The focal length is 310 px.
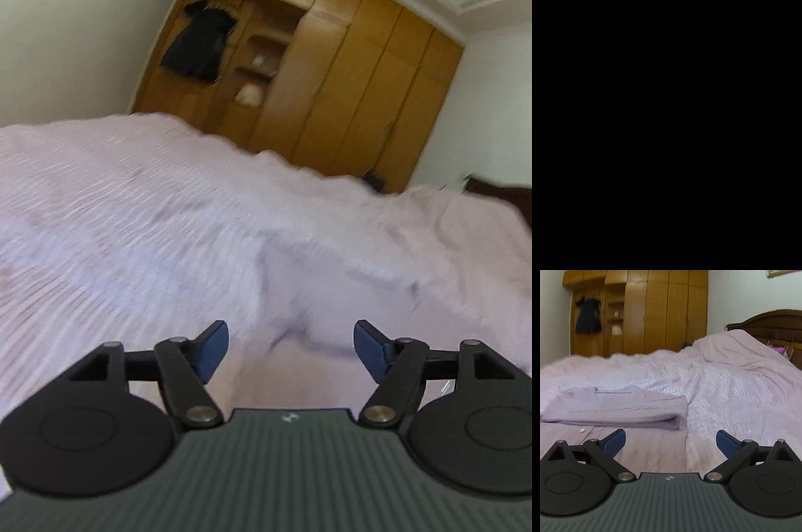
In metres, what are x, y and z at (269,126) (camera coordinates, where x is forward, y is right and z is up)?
(2.961, 0.018, 1.450)

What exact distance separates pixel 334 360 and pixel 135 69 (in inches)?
152.91

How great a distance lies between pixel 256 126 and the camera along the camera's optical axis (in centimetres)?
296.5

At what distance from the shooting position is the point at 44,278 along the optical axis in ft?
0.639

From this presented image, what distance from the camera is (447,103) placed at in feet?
9.230

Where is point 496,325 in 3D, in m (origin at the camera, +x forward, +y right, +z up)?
(0.558, 0.535, -0.140)

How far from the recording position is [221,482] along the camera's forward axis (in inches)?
1.90

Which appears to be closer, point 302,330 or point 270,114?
point 302,330

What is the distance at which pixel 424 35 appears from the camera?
99.83 inches

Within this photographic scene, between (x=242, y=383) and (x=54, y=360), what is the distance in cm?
12.9

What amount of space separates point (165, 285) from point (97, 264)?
0.066 m

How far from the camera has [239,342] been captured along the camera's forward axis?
242 mm

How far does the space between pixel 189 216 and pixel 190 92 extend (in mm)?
3516

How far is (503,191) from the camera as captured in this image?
70.46 inches

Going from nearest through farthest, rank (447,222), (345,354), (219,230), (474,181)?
(345,354) → (219,230) → (447,222) → (474,181)

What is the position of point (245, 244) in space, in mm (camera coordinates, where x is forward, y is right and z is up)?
(411, -27, 29)

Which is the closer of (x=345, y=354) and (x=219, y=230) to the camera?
(x=345, y=354)

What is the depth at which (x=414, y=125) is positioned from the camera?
2.986m

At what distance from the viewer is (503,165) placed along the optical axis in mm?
1972

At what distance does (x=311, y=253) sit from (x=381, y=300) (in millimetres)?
133

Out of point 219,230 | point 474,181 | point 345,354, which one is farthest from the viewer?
point 474,181

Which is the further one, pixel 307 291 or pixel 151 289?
pixel 307 291

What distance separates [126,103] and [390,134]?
312.0 cm
